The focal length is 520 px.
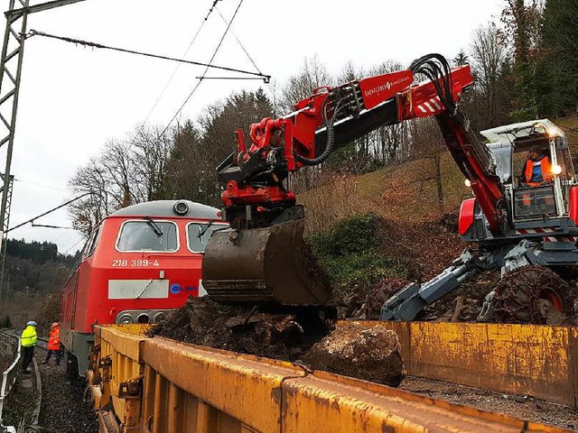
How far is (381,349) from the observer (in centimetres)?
296

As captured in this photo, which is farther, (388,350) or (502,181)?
(502,181)

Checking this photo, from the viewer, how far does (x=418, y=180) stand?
25.5 m

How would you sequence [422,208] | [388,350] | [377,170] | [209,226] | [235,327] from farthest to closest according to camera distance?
[377,170], [422,208], [209,226], [235,327], [388,350]

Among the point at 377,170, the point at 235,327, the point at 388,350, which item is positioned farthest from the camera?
the point at 377,170

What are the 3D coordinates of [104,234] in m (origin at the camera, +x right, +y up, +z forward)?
(-2.46, -0.25, 6.88)

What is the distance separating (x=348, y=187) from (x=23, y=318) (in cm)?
4594

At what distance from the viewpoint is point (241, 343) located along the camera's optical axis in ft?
11.8

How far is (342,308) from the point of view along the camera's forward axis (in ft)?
29.7

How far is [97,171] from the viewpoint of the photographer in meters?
45.9

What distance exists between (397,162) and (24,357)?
23.1 meters

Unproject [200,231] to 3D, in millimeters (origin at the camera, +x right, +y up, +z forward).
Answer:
(-1258, -213, 7398)

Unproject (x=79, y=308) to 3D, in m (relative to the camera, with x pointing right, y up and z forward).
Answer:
(-3.06, -1.34, 7.55)

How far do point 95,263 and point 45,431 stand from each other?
3045 mm

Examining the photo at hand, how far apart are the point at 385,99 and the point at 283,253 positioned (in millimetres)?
2563

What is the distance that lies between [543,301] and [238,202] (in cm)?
371

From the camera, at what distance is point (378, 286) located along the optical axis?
8.09 m

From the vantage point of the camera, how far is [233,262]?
3.93 meters

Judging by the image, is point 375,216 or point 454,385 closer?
point 454,385

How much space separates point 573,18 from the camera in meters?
25.1

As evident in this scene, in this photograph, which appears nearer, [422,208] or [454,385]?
[454,385]

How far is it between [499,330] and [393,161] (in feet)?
101

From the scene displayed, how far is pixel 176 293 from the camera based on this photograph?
6902mm
